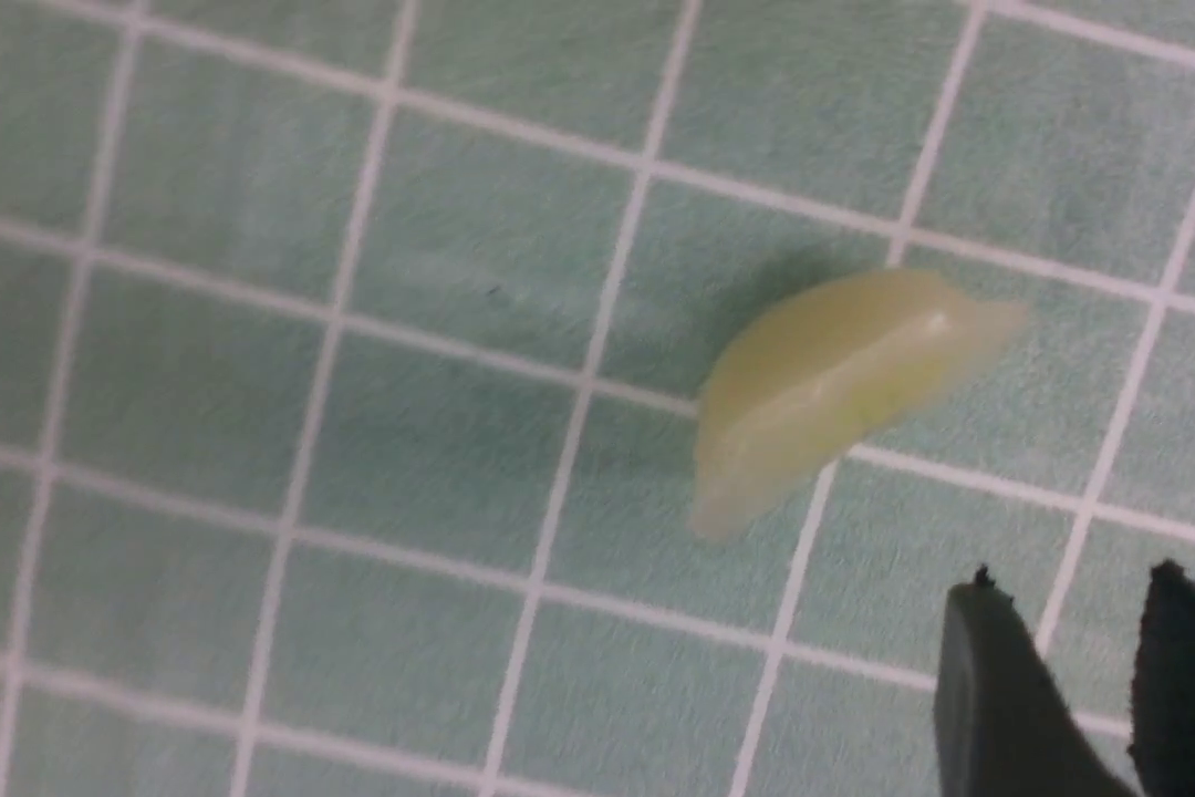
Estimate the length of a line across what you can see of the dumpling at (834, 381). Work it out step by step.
Physical span ≈ 2.7 cm
Edges: (781, 301), (870, 434)
Apparent span = √((870 - 781)² + (434 - 301)²) = 160 px
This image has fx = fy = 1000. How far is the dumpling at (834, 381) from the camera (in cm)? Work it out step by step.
Depth = focal length × physical span / apparent span = 1000 × 2.7 / 160 = 16.9 cm
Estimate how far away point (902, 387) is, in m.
0.164
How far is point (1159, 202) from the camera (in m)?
0.178
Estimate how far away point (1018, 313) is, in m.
0.182
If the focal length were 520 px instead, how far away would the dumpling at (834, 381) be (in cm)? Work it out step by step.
Depth = focal length × physical span / apparent span = 520 × 2.7 / 160 = 8.8 cm
